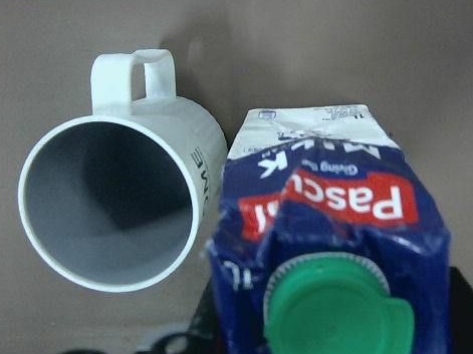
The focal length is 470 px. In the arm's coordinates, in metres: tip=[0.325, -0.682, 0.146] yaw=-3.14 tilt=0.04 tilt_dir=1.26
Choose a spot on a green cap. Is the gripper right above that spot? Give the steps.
Green cap: pixel (331, 312)
Going straight down, the gripper lands at: (322, 181)
Gap right in the image ≈ -0.003 m
Gap up in the image ≈ 0.020 m (measured in the arm's xy plane; from this camera angle, the point appears below the landing spot)
Image right, in the arm's axes = (cos(yaw), sin(yaw)) = (cos(-3.14), sin(-3.14)) = (-1.000, -0.002)
Image up, in the arm's axes = (-sin(yaw), cos(yaw)) = (0.002, -1.000)
Move = gap right × image right + gap up × image up = -0.003 × (-1.000, -0.002) + 0.020 × (0.002, -1.000) = (0.003, -0.020) m
Goal = tip + move = (0.325, -0.682) + (0.003, -0.020) = (0.328, -0.702) m
Distance to move = √(0.003² + (-0.020)²) = 0.02022 m
Lined up (within 0.02 m)? 0.02022 ≥ 0.02, so no
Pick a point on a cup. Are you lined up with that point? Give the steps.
Cup: pixel (120, 183)
Going straight down, the gripper lands at: (322, 181)
Gap right in the image ≈ -0.128 m
Gap up in the image ≈ 0.004 m
Image right, in the arm's axes = (cos(yaw), sin(yaw)) = (cos(-3.14), sin(-3.14)) = (-1.000, -0.002)
Image up, in the arm's axes = (-sin(yaw), cos(yaw)) = (0.002, -1.000)
Move = gap right × image right + gap up × image up = -0.128 × (-1.000, -0.002) + 0.004 × (0.002, -1.000) = (0.128, -0.004) m
Goal = tip + move = (0.325, -0.682) + (0.128, -0.004) = (0.453, -0.686) m
Distance to move = √(0.128² + (-0.004)²) = 0.128 m
Lined up (within 0.02 m)? 0.128 ≥ 0.02, so no
